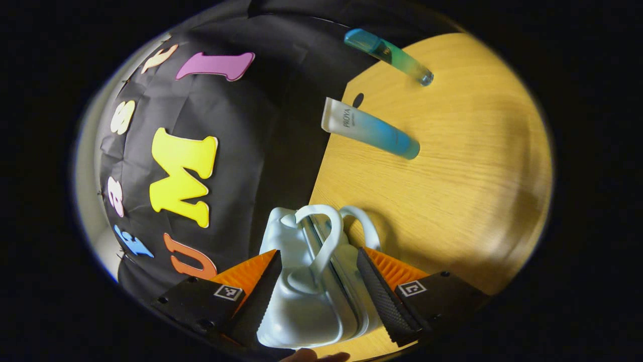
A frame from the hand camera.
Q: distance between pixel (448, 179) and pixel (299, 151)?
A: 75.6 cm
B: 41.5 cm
B
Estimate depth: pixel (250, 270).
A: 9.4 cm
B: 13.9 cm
A
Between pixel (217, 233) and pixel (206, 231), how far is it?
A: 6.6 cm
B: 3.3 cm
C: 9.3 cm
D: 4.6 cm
D
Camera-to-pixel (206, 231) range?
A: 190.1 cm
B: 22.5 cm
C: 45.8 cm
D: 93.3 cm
C
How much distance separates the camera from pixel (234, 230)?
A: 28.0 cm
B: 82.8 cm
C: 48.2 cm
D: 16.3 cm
C
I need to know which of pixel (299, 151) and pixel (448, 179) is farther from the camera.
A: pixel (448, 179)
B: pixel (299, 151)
B
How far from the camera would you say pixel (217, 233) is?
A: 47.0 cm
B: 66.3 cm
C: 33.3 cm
A
